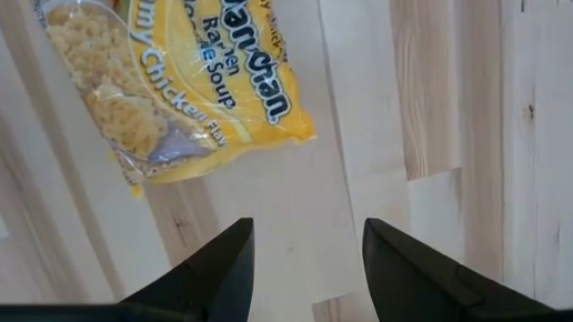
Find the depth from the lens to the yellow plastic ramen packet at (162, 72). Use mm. 166 mm
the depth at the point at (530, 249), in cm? 30.2 cm
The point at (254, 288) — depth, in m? 0.259 m
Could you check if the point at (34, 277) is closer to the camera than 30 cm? yes
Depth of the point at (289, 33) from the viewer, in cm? 21.7 cm
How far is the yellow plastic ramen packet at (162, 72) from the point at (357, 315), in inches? 9.2 in
